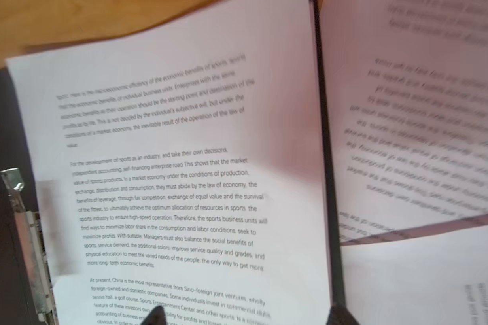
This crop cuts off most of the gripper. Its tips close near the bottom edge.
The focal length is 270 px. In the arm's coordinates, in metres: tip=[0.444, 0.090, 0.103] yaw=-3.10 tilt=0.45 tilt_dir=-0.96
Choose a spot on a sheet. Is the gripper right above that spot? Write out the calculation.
Sheet: pixel (171, 119)
Going straight down, the gripper lands at: (275, 239)
Offset right in the image ~ -0.069 m
Offset up in the image ~ 0.072 m
Image right, in the arm's axes = (cos(yaw), sin(yaw)) = (cos(-3.10), sin(-3.10)) = (-0.999, -0.042)
Image up, in the arm's axes = (-sin(yaw), cos(yaw)) = (0.042, -0.999)
Move = offset right * image right + offset up * image up = -0.069 * (-0.999, -0.042) + 0.072 * (0.042, -0.999) = (0.072, -0.069) m
Goal = tip + move = (0.444, 0.090) + (0.072, -0.069) = (0.516, 0.021) m
Length of the move = sqrt(0.072**2 + (-0.069)**2) = 0.100 m
Lined up (within 0.02 m)? 0.100 >= 0.02, so no
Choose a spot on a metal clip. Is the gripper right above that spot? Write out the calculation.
Metal clip: pixel (26, 219)
Going straight down, the gripper lands at: (275, 239)
Offset right in the image ~ -0.193 m
Offset up in the image ~ 0.001 m
Image right, in the arm's axes = (cos(yaw), sin(yaw)) = (cos(-3.10), sin(-3.10)) = (-0.999, -0.042)
Image up, in the arm's axes = (-sin(yaw), cos(yaw)) = (0.042, -0.999)
Move = offset right * image right + offset up * image up = -0.193 * (-0.999, -0.042) + 0.001 * (0.042, -0.999) = (0.193, 0.007) m
Goal = tip + move = (0.444, 0.090) + (0.193, 0.007) = (0.637, 0.097) m
Length of the move = sqrt(0.193**2 + 0.007**2) = 0.193 m
Lined up (within 0.02 m)? 0.193 >= 0.02, so no
